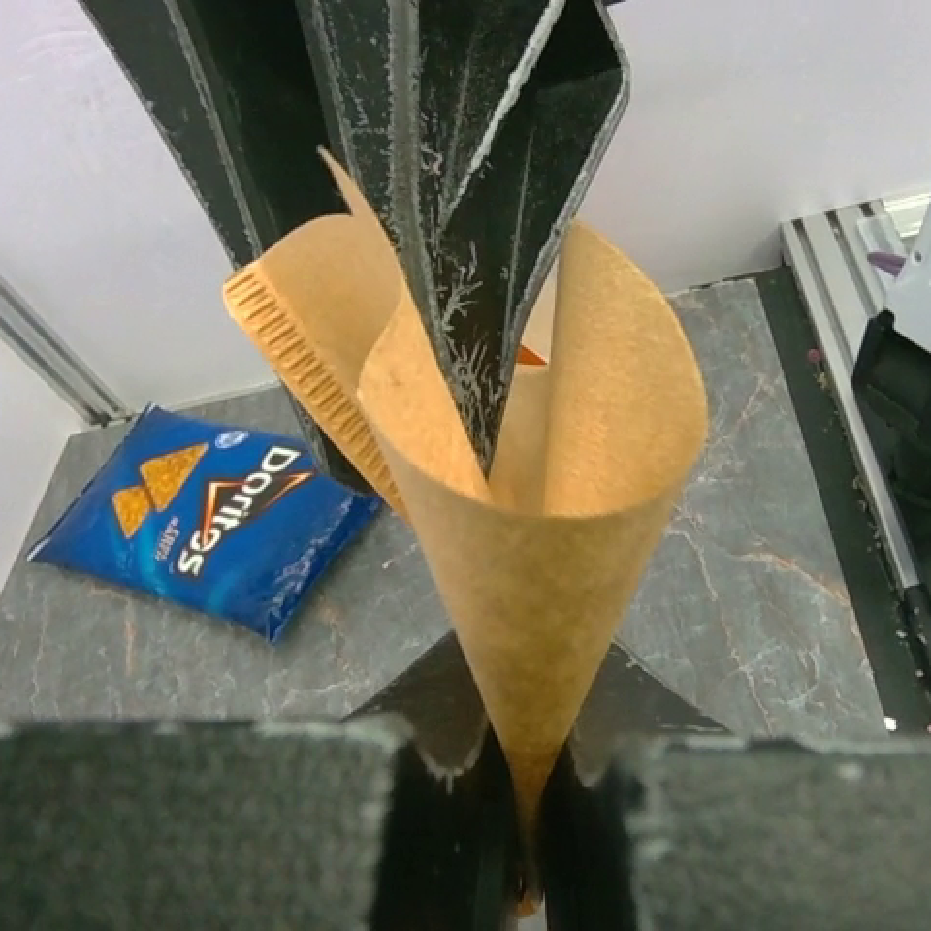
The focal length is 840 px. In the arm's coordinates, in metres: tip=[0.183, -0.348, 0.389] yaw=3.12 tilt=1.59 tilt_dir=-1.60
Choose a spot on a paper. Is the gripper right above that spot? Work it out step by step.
Paper: pixel (538, 532)
Where the gripper would land: (533, 572)
Offset right in the picture ~ 0.022 m
Offset up in the picture ~ -0.043 m, after correcting for the viewing angle (in raw pixels, the point is above the landing spot)
Picture right, in the arm's axes = (cos(yaw), sin(yaw)) = (cos(3.12), sin(3.12)) = (-1.000, 0.022)
Picture up, in the arm's axes = (-sin(yaw), cos(yaw)) = (-0.022, -1.000)
Move = offset right * picture right + offset up * picture up = 0.022 * (-1.000, 0.022) + (-0.043) * (-0.022, -1.000) = (-0.021, 0.043) m
Target = tip + move = (0.183, -0.348) + (-0.021, 0.043) = (0.162, -0.305) m
Length of the move = sqrt((-0.021)**2 + 0.043**2) = 0.048 m
Lined up (within 0.02 m)? 0.048 >= 0.02, so no
